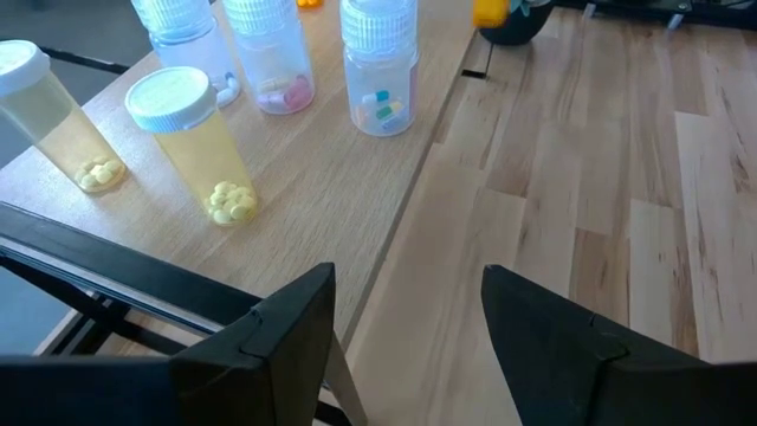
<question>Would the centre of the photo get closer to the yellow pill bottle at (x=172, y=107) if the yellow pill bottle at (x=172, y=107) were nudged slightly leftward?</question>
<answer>no</answer>
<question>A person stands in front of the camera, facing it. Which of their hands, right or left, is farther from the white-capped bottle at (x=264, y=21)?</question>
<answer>left</answer>
